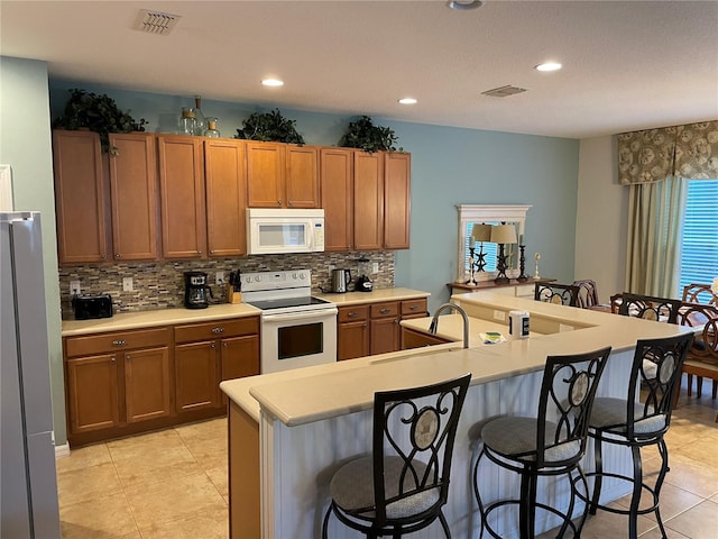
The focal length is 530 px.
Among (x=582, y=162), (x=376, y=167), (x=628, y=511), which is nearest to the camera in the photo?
(x=628, y=511)

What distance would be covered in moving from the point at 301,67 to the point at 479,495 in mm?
2718

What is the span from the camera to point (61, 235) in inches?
144

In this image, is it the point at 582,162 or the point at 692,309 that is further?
the point at 582,162

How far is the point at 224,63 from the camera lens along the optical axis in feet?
10.9

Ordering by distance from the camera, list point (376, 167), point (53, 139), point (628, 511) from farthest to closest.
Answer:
point (376, 167) > point (53, 139) > point (628, 511)

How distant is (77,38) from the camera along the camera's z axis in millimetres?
2854

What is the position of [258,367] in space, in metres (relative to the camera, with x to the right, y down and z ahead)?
(-0.82, 0.80, 4.30)

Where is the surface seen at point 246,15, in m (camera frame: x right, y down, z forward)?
(-0.54, -1.21, 2.50)

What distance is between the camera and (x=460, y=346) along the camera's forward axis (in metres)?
3.08

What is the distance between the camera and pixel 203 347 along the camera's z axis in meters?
4.07

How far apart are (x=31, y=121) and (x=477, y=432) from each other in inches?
127

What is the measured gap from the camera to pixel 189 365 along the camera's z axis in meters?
4.04

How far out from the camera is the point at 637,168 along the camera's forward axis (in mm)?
6223

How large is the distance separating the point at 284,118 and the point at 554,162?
12.6ft

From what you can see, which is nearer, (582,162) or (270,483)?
(270,483)

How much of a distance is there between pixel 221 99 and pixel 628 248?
16.4 ft

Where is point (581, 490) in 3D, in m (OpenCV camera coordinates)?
(1.24, 1.23, 2.93)

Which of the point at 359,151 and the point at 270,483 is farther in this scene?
the point at 359,151

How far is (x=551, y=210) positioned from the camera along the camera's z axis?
6914 millimetres

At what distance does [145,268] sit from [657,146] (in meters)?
5.59

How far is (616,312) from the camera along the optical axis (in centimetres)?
503

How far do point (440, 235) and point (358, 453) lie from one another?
4204 mm
